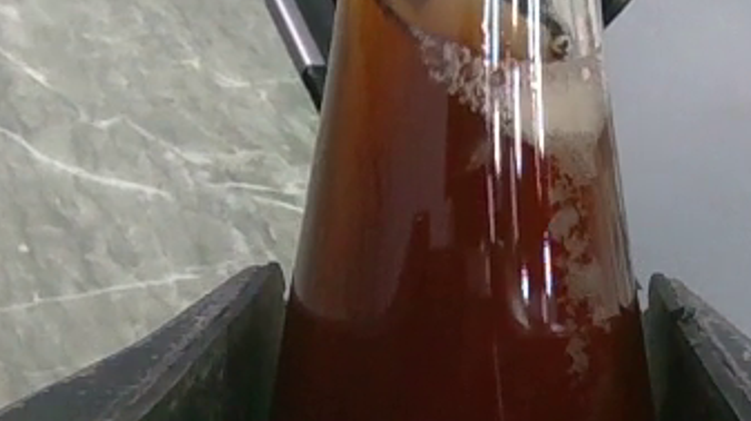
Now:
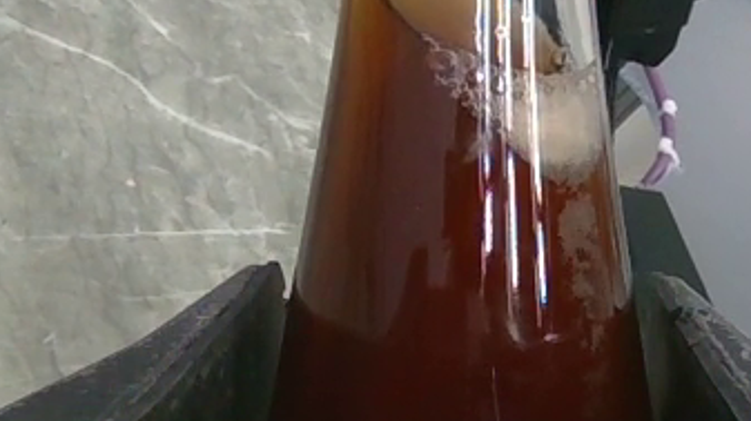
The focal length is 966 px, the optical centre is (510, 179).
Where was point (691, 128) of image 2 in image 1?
hidden
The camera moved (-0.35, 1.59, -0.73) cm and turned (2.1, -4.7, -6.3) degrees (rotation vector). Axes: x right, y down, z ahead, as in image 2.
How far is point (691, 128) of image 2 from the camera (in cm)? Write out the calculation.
In image 1: hidden, so can't triangulate
Estimated depth ≈ 54.6 cm
